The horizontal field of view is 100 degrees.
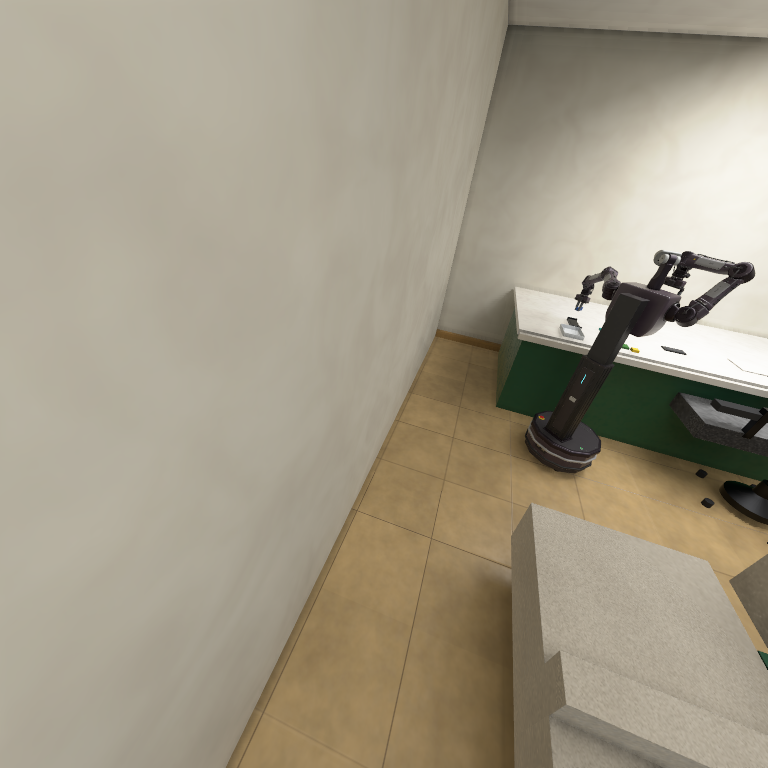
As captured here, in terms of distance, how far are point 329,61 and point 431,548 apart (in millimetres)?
2049

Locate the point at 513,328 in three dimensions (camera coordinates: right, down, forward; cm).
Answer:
(140.5, -60.2, 348.0)

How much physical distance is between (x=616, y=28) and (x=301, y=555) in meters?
4.457

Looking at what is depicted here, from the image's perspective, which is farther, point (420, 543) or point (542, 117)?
point (542, 117)

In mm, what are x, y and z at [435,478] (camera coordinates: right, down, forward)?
(371, 681, 2313)

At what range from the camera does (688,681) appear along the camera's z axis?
107.1 cm

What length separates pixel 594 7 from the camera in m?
2.399

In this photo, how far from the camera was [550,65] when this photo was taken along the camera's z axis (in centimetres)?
287.3

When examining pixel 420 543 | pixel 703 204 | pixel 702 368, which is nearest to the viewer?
pixel 420 543

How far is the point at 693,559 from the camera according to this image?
57.36 inches

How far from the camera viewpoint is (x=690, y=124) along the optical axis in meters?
2.788

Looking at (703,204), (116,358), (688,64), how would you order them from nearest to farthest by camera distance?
1. (116,358)
2. (688,64)
3. (703,204)

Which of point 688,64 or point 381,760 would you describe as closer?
point 381,760

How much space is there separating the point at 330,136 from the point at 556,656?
1.554m

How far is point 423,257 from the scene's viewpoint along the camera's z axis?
2030 mm

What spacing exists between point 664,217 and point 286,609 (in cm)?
443.4

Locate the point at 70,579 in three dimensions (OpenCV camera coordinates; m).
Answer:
(-0.386, 0.241, 0.395)

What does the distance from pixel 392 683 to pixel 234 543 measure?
1.141m

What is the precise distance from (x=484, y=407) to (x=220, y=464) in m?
2.834

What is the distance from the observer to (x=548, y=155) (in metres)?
3.176

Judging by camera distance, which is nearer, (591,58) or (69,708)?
(69,708)

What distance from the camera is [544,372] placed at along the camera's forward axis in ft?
9.344

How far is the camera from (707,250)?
315.7 cm
